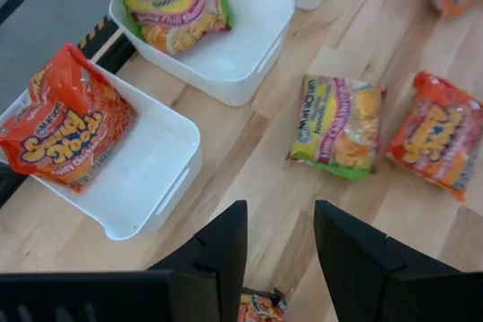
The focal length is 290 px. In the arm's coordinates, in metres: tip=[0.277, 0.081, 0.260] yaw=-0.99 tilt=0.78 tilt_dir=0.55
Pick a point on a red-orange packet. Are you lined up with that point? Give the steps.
Red-orange packet: at (59, 121)
Going straight down, the gripper lands at: (257, 271)
Gap right in the image ≈ -0.210 m
Gap up in the image ≈ 0.140 m
Image right, in the arm's axes = (cos(yaw), sin(yaw)) = (cos(-0.99), sin(-0.99)) = (0.549, -0.836)
Image up, in the arm's axes = (-sin(yaw), cos(yaw)) = (0.836, 0.549)
Move = gap right × image right + gap up × image up = -0.210 × (0.549, -0.836) + 0.140 × (0.836, 0.549) = (0.002, 0.252) m
Target = tip + move = (0.277, 0.081) + (0.002, 0.252) = (0.279, 0.333) m
Distance to move = √(0.002² + 0.252²) = 0.252 m
Lined up (within 0.02 m)? 0.252 ≥ 0.02, so no
